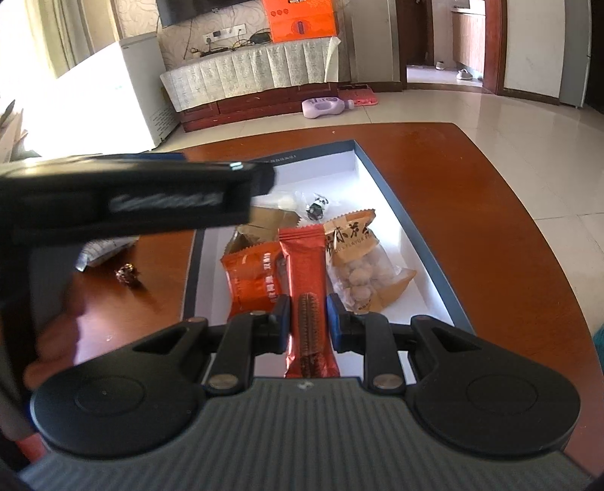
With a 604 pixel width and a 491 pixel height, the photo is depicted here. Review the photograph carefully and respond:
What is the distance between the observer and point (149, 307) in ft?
0.76

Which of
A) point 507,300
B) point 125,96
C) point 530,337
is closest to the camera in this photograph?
point 530,337

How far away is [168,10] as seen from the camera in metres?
1.48

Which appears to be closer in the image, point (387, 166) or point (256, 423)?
point (256, 423)

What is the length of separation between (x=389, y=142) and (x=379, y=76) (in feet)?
6.46

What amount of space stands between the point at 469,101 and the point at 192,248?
238.2 cm

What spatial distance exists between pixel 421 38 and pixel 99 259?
3779 mm

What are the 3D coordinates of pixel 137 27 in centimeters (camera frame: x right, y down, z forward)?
(-146.0, -177.3, 159.7)

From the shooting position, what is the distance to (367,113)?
1.69 m

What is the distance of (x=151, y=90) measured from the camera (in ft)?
5.41

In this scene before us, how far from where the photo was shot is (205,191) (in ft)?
0.28

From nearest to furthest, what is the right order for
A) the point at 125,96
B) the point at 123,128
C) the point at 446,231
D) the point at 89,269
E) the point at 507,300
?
1. the point at 507,300
2. the point at 446,231
3. the point at 89,269
4. the point at 125,96
5. the point at 123,128

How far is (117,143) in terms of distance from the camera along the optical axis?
1.71 m

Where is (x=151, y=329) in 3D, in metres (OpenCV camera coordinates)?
(-0.138, 0.086, 0.212)

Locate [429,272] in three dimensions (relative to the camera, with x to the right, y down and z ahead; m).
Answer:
(0.086, 0.028, 0.183)

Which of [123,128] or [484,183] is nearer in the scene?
[484,183]

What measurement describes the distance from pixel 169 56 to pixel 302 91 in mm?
1258

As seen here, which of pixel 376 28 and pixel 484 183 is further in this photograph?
pixel 376 28

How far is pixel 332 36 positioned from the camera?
1426 mm

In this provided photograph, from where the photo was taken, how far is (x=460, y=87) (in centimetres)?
210.6

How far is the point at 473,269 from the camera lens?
0.21m

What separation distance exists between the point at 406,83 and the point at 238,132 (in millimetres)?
1416

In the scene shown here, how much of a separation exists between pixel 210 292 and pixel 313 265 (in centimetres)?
11.7
